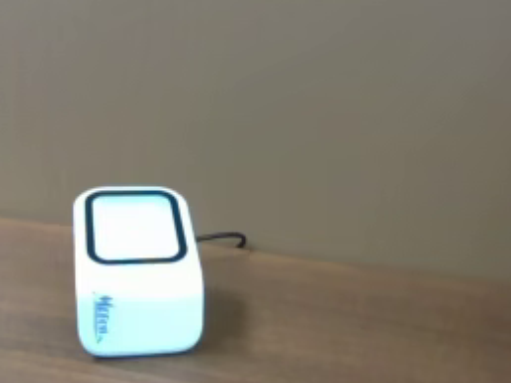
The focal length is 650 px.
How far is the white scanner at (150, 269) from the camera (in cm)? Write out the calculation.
Actual size: about 8.6 cm
Edge pixels: (75, 273), (200, 268)
Size in pixels = sqrt((200 - 75)^2 + (273 - 268)^2) = 125 px
Distance from the camera = focal length * actual size / size in pixels = 650 * 8.6 / 125 = 44.7 cm
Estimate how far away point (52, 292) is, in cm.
54.1
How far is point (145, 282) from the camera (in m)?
0.444
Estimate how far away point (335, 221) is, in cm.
61.7
